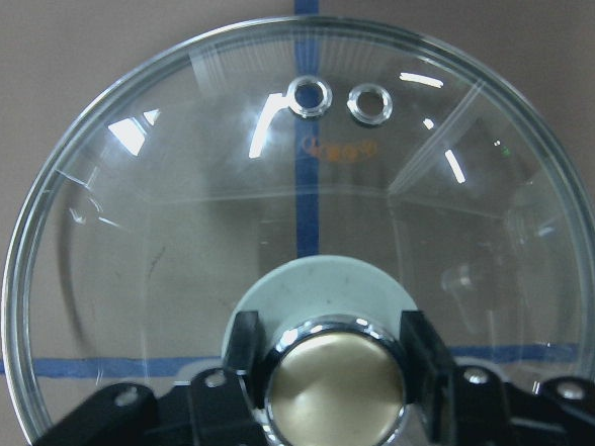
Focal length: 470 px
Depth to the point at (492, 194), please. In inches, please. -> Approximately 8.5 in.
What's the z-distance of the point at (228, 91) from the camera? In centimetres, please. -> It's about 20.2 cm away.
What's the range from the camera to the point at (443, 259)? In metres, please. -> The depth is 0.223 m.
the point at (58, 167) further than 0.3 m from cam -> nope
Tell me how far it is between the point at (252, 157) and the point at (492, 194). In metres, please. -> I get 0.111 m.
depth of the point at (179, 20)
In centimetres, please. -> Its depth is about 19.5 cm.
